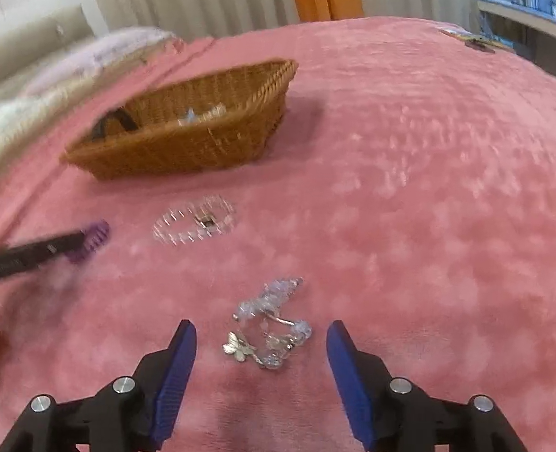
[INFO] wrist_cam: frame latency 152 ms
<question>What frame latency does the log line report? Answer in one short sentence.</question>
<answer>The frame latency is 152 ms.</answer>
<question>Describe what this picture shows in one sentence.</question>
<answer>A robot gripper's two dark jaws reach toward a beaded bracelet on a pinkish-red surface, with another pale beaded loop, a brown container and a second dark gripper near something purple also in view.</answer>
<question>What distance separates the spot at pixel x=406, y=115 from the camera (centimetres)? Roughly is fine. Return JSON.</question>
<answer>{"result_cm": 29}</answer>
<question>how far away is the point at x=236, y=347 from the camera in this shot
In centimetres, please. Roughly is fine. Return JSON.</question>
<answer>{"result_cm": 14}</answer>
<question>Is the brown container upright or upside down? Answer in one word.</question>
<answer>Upright</answer>
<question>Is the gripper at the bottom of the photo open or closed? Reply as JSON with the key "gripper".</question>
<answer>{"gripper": "open"}</answer>
